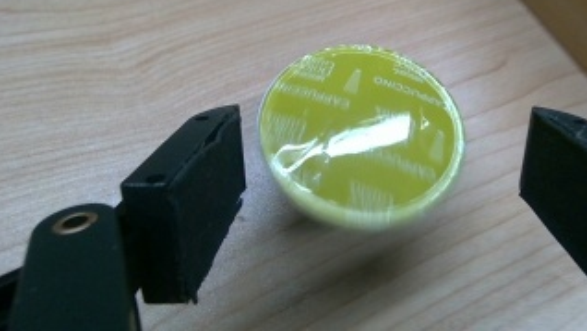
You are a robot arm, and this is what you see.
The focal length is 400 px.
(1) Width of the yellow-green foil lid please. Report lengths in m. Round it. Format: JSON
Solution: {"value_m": 0.05}
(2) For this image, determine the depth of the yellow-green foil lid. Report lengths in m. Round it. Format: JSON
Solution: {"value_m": 0.10}
